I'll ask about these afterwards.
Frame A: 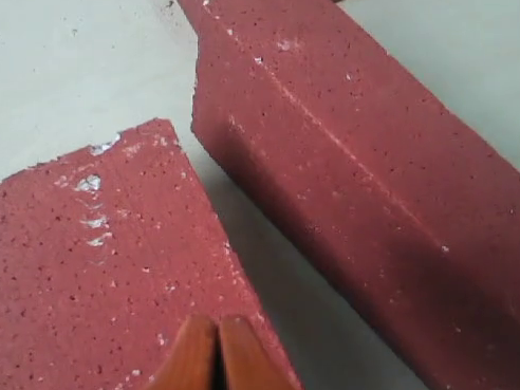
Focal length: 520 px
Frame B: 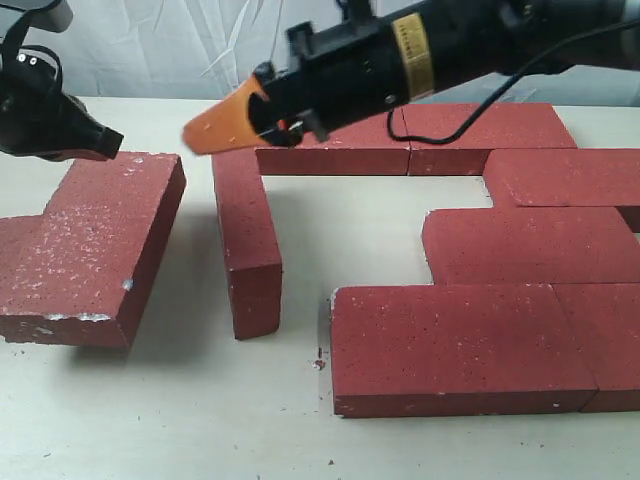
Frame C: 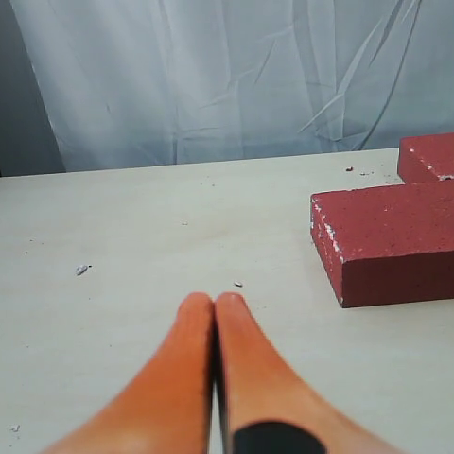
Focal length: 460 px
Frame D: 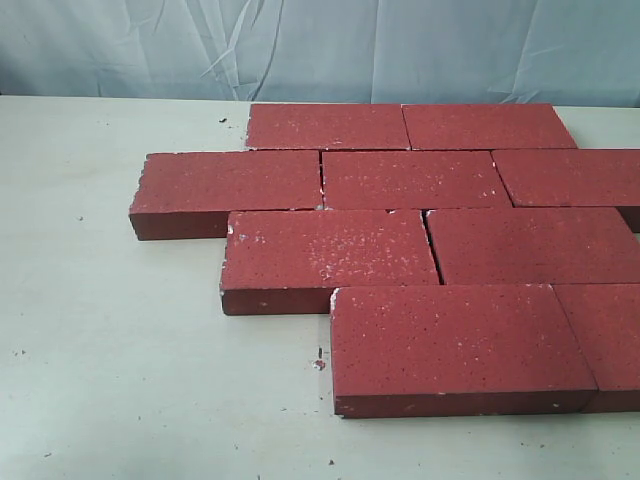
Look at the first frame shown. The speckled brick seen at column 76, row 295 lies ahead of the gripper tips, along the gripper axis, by 8.4 cm.
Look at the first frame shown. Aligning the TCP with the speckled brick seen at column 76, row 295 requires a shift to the left.
